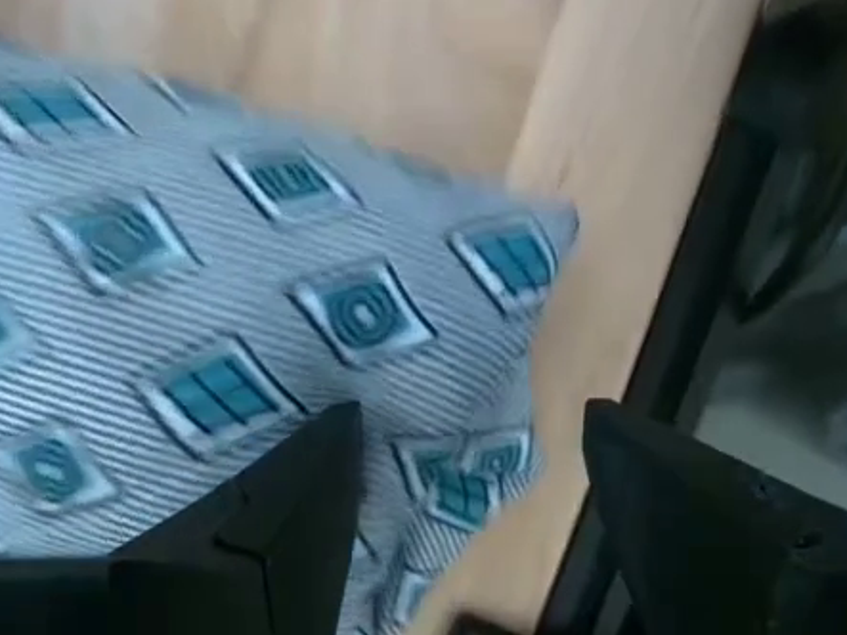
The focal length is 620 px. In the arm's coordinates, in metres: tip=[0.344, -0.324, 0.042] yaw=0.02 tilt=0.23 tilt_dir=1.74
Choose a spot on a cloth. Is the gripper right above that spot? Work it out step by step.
Cloth: at (519, 259)
Spot straight below the gripper: (473, 409)
Error right in the image ≈ 0.010 m
Error up in the image ≈ 0.029 m
Image right, in the arm's axes = (cos(yaw), sin(yaw)) = (cos(0.02), sin(0.02)) = (1.000, 0.020)
Image up, in the arm's axes = (-sin(yaw), cos(yaw)) = (-0.020, 1.000)
Move = error right * image right + error up * image up = 0.010 * (1.000, 0.020) + 0.029 * (-0.020, 1.000) = (0.009, 0.029) m
New position = tip + move = (0.344, -0.324) + (0.009, 0.029) = (0.353, -0.295) m
Distance to move = sqrt(0.009^2 + 0.029^2) = 0.030 m
Lined up (within 0.02 m)? 0.030 >= 0.02, so no
